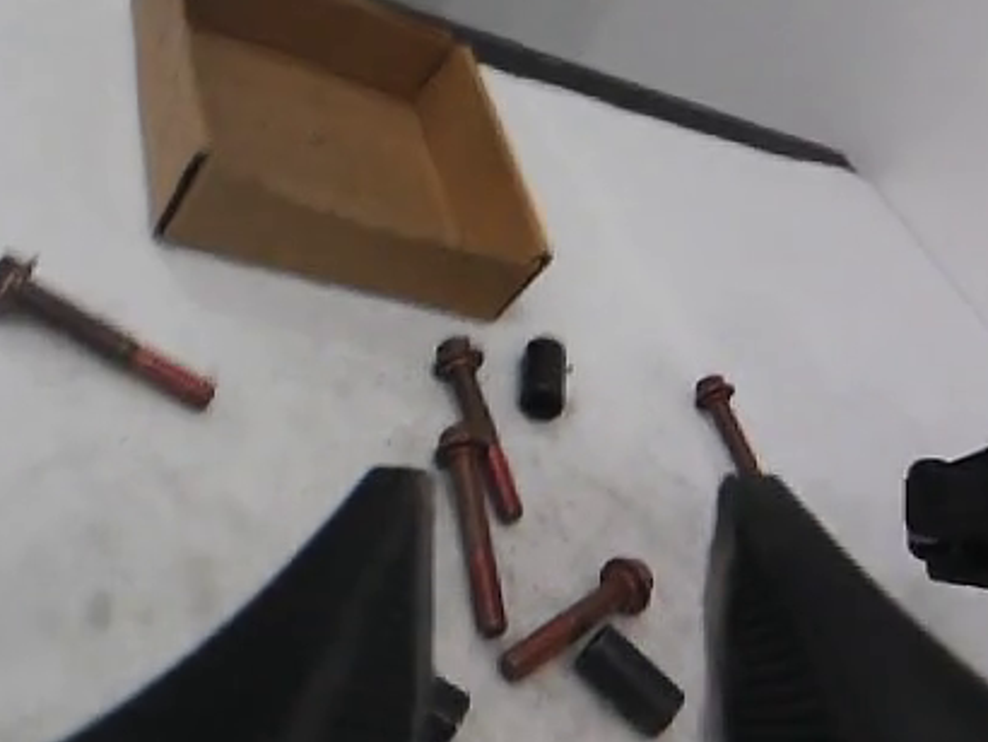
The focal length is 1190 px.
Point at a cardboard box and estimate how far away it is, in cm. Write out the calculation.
Position in the image: (324, 131)
Endpoints: (139, 72), (519, 171)
Span in the image = √((519 - 139)² + (171 - 72)²) = 393 px
Physical span ≈ 15.9 cm
Depth = focal length × physical span / span in the image = 1190 × 15.9 / 393 = 48.1 cm
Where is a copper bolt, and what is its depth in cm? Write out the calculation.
Position in the image: (461, 451)
Endpoints: (457, 427), (484, 638)
Span in the image = √((484 - 457)² + (638 - 427)²) = 213 px
Physical span ≈ 7.2 cm
Depth = focal length × physical span / span in the image = 1190 × 7.2 / 213 = 40.2 cm
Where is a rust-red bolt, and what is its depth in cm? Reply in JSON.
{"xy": [714, 396], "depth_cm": 54.4}
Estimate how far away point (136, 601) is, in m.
0.31
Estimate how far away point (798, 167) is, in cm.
88.8
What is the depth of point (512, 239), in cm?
49.9
